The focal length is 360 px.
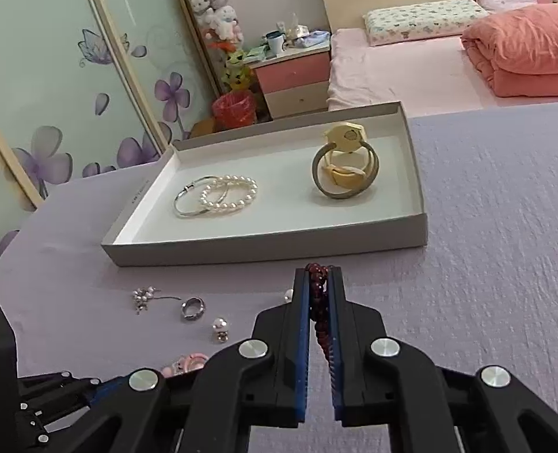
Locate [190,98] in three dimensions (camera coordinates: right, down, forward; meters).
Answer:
(-0.558, -0.772, 2.046)

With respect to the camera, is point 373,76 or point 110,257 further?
point 373,76

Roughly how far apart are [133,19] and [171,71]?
0.41m

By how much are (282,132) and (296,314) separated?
38.4 cm

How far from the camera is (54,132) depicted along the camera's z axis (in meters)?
1.13

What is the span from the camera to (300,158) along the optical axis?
0.42m

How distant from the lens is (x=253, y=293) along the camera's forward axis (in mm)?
293

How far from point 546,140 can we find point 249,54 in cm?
195.4

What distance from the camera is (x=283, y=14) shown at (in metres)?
1.96

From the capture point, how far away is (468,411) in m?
0.06

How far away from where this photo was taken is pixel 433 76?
1.16 meters

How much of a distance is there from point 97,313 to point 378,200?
0.31 meters

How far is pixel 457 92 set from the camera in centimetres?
102.5

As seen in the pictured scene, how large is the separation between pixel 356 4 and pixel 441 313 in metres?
2.09

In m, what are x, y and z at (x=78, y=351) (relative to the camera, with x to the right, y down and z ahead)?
(-0.202, 0.128, 0.299)

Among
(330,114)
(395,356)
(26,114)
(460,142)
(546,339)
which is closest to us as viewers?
(395,356)

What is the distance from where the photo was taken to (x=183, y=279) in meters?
0.33

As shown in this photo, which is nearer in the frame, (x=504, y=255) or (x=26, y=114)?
(x=504, y=255)

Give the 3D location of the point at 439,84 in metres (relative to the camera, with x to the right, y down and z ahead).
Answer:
(0.564, -0.499, 1.098)

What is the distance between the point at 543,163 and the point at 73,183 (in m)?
0.76

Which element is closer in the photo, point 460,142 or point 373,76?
point 460,142

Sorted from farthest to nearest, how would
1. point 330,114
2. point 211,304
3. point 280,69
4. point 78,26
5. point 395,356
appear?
point 280,69 → point 78,26 → point 330,114 → point 211,304 → point 395,356

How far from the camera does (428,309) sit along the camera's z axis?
229mm
